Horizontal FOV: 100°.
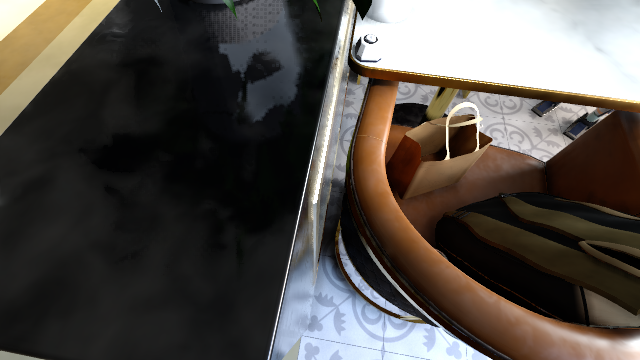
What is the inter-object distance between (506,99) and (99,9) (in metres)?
2.776

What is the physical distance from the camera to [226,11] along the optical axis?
238mm

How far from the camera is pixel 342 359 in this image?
3.205 feet

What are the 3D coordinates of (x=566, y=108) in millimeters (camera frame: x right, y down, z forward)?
(1425, -413, 1561)

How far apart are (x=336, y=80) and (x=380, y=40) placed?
0.371 meters

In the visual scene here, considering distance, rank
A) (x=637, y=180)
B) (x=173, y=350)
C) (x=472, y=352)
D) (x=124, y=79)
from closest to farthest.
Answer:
1. (x=173, y=350)
2. (x=124, y=79)
3. (x=637, y=180)
4. (x=472, y=352)

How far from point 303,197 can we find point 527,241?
0.516 meters

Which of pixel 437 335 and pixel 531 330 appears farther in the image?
pixel 437 335

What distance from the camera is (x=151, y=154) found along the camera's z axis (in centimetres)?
16.8

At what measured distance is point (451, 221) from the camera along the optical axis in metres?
0.660

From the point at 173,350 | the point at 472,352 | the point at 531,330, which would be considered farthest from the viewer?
the point at 472,352

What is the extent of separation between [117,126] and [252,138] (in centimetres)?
9.0

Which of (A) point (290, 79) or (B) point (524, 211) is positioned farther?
(B) point (524, 211)

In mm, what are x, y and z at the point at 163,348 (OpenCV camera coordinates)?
(-70, 76, 121)

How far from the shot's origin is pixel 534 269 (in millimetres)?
447

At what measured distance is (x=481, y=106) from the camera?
1555mm

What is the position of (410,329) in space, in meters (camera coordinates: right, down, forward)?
(0.344, 0.568, 1.025)

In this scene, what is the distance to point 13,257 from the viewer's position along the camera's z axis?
13.8 cm

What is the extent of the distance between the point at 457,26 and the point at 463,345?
1070 millimetres

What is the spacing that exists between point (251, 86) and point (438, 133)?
672 millimetres

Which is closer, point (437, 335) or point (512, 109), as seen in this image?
point (437, 335)

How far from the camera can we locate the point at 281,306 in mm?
132

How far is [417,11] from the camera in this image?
704 millimetres
